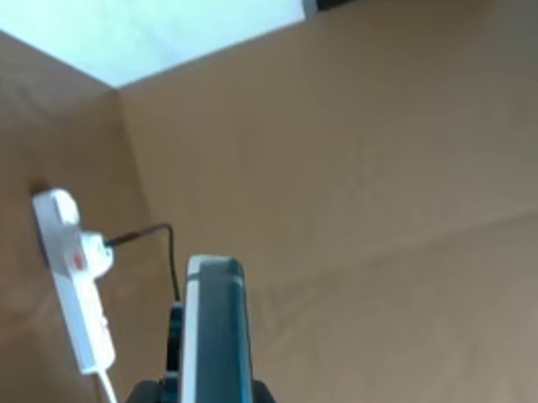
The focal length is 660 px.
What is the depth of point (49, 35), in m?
0.869
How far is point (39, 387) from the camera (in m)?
0.639
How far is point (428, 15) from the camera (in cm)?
105.6
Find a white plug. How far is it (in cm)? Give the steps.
Pixel: (80, 255)
Endpoints: (60, 189), (111, 365)
Apparent size = √((111 − 60)² + (365 − 189)²) = 183 px
Physical size ≈ 21.0 cm
Depth = focal length × physical size ÷ apparent size = 660 × 21.0 ÷ 183 = 75.7 cm
